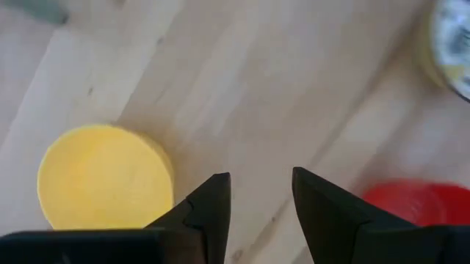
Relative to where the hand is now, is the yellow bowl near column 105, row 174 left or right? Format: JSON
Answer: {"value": "left"}
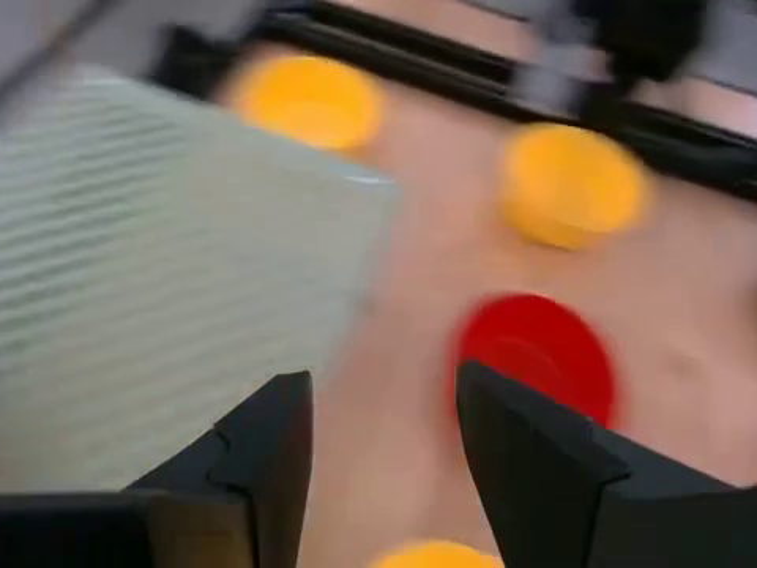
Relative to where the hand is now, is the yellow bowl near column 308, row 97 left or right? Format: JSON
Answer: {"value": "left"}
